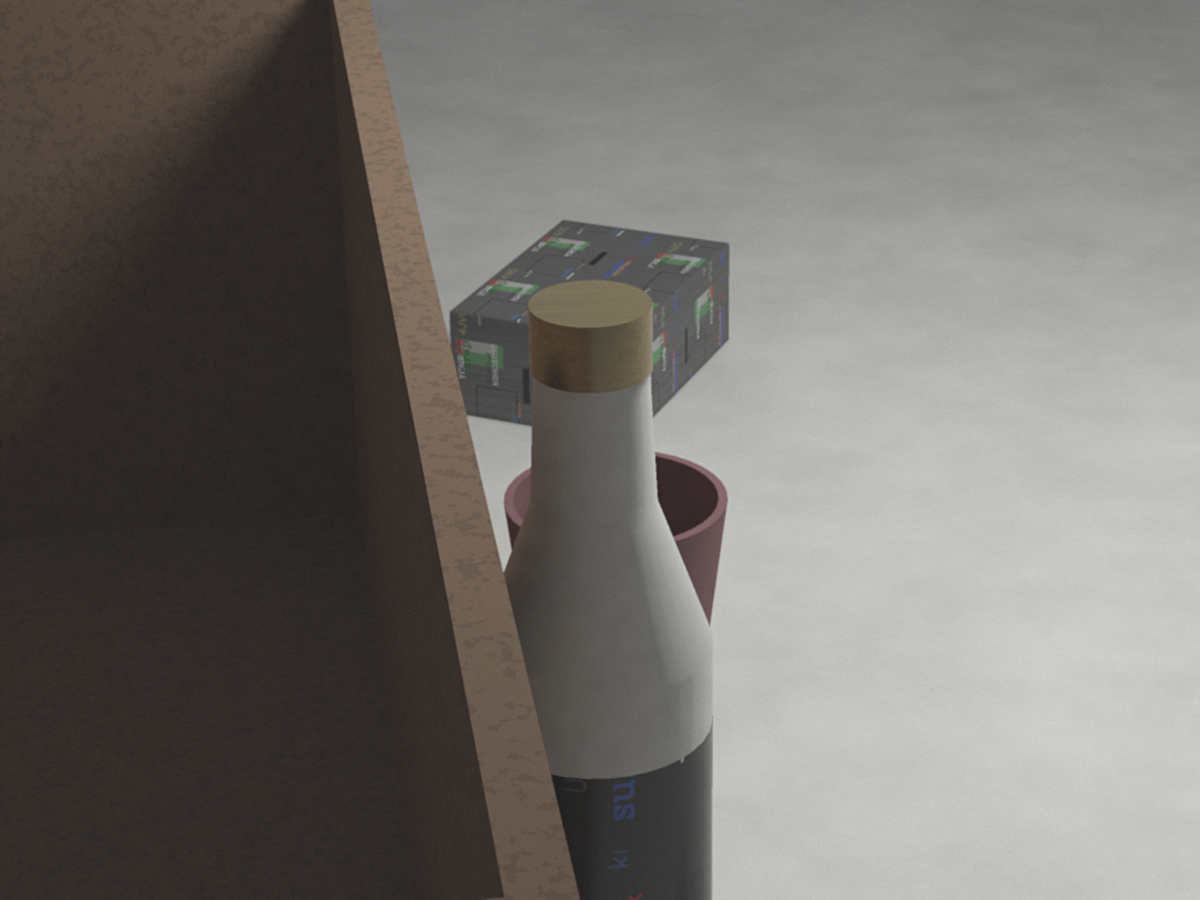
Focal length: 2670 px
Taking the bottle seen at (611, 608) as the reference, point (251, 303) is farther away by 35.1 centimetres.
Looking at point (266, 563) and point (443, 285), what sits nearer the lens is point (266, 563).
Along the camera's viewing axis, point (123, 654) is 95.1 centimetres out.
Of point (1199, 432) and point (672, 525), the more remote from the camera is point (1199, 432).
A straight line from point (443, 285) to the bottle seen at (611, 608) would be 63.2 centimetres long.
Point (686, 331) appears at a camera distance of 115.1 centimetres.
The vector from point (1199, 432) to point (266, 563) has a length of 39.3 centimetres.
